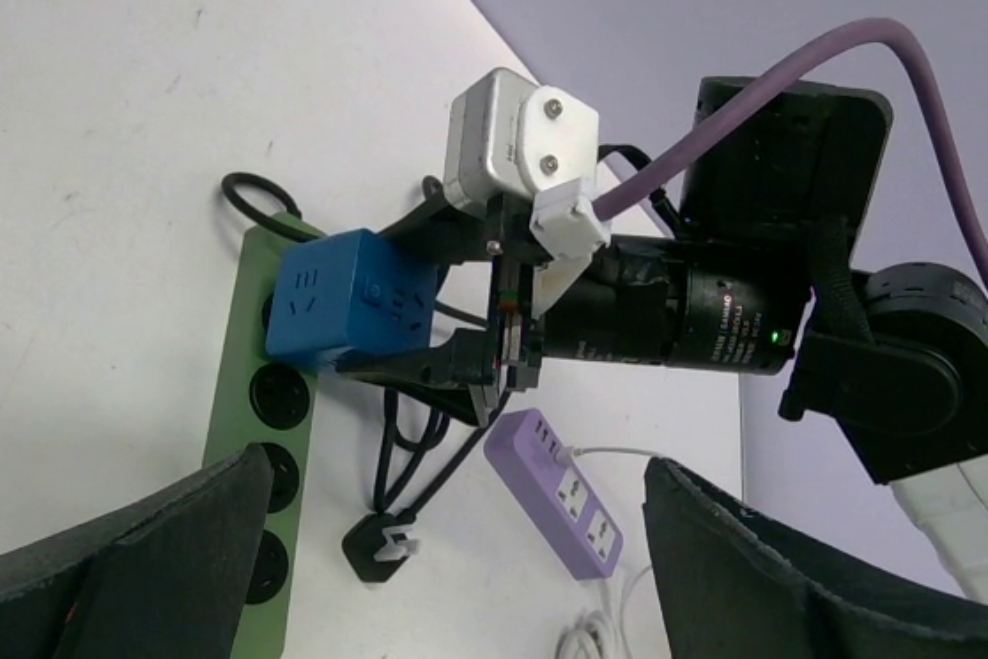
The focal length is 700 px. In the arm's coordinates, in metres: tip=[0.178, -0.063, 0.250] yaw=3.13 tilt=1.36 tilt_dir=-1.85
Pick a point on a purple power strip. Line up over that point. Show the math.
Purple power strip: pixel (553, 493)
Where the gripper would land: (37, 548)
Offset right in the picture ≈ 0.338 m
Offset up in the picture ≈ 0.075 m
Picture right, in the arm's axes = (cos(yaw), sin(yaw)) = (cos(3.13), sin(3.13)) = (-1.000, 0.012)
Picture up, in the arm's axes = (-sin(yaw), cos(yaw)) = (-0.012, -1.000)
Move = offset right × picture right + offset up × picture up = 0.338 × (-1.000, 0.012) + 0.075 × (-0.012, -1.000) = (-0.339, -0.071) m
New position = tip + move = (0.178, -0.063) + (-0.339, -0.071) = (-0.161, -0.134) m
Length of the move = √((-0.339)² + (-0.071)²) = 0.346 m
Already lined up (within 0.02 m)? 0.346 ≥ 0.02, so no
